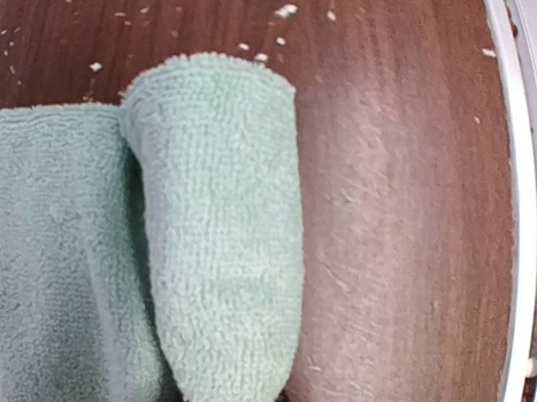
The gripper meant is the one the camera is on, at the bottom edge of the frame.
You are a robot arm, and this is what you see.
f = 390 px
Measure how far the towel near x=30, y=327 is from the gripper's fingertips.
6.4 cm

